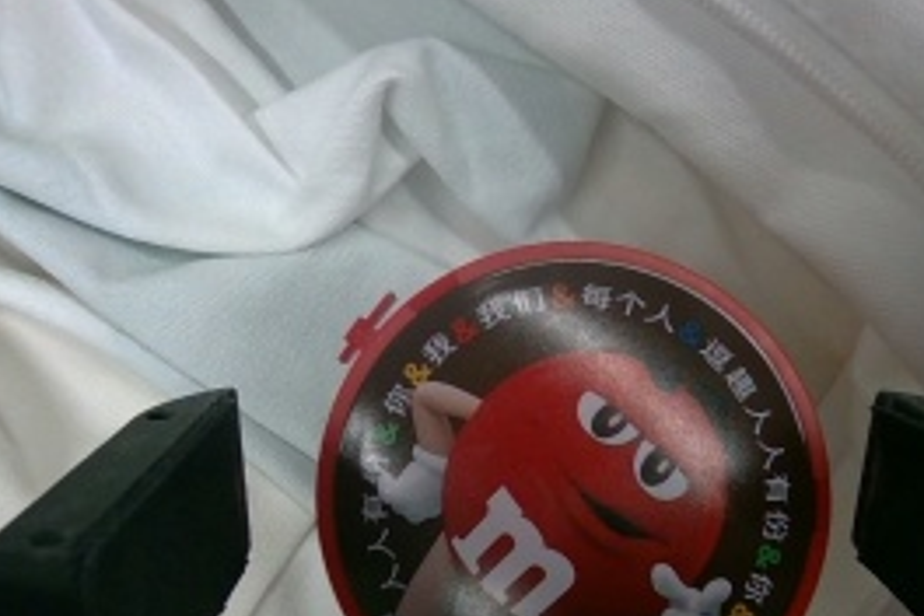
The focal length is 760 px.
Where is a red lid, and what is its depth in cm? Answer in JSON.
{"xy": [575, 491], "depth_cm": 9.0}
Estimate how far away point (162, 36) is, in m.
0.153
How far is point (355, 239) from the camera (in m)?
0.157
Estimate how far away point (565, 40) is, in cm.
12.9
